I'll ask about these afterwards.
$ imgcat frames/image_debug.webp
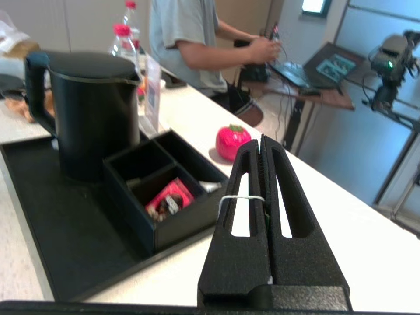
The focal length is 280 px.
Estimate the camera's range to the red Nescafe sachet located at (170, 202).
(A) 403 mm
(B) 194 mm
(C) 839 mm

A

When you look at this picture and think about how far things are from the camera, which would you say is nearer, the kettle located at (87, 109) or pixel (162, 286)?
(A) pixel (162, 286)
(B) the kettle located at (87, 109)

A

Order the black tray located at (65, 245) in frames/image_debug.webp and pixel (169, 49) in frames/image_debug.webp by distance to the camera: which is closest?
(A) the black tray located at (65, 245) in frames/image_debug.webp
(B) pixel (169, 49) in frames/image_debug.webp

A

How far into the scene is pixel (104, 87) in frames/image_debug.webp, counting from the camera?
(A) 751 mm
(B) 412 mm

B

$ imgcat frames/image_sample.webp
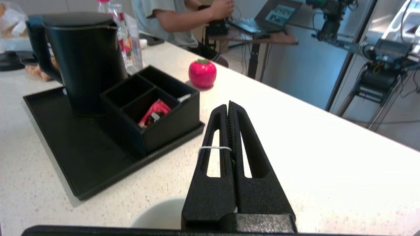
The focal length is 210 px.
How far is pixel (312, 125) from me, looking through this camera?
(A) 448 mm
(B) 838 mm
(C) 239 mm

A

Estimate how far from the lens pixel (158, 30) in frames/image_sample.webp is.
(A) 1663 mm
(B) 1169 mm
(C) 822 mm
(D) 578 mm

B

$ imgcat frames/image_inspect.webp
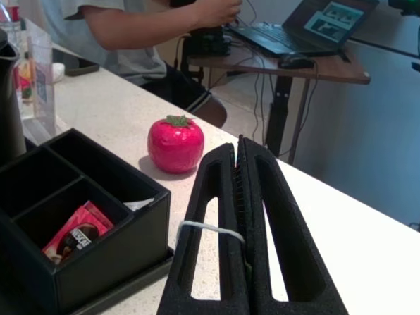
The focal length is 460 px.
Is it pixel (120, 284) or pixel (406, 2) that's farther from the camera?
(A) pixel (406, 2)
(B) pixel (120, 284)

A

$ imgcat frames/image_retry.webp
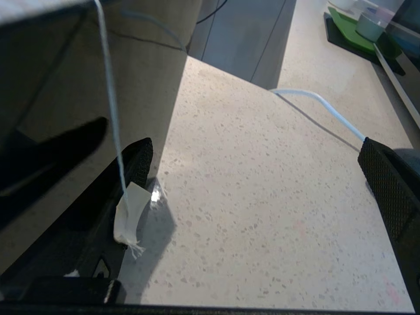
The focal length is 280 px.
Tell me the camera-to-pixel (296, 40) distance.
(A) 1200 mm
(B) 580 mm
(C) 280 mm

B

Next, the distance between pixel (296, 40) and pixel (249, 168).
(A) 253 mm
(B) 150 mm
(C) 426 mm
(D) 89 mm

C

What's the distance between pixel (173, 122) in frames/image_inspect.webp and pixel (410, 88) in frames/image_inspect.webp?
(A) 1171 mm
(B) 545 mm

A

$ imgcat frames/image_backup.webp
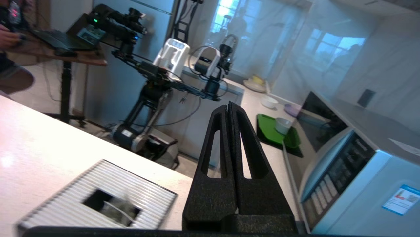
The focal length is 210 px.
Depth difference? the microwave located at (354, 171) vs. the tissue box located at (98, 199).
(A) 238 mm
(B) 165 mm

B

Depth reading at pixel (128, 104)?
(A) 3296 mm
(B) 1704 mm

B

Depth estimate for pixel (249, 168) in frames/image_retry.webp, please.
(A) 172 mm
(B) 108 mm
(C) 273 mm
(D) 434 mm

C

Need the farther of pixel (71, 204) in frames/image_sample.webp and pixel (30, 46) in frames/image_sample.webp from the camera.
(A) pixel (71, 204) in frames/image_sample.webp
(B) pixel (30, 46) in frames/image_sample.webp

B

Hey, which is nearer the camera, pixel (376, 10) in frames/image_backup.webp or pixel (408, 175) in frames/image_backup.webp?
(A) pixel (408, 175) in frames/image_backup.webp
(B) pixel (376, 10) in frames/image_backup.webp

A

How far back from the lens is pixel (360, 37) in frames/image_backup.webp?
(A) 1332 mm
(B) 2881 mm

A

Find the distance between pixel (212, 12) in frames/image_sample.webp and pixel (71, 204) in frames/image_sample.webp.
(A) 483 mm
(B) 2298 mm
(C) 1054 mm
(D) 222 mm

C

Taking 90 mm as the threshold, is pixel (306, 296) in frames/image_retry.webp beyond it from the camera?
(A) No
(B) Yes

B

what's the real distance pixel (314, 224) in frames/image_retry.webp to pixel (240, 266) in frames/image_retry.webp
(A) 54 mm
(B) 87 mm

B

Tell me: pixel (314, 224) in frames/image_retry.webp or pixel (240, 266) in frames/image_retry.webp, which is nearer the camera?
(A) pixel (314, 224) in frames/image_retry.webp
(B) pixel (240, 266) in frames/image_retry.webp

B

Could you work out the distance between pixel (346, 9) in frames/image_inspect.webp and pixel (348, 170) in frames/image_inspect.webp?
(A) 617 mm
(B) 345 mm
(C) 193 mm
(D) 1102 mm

A

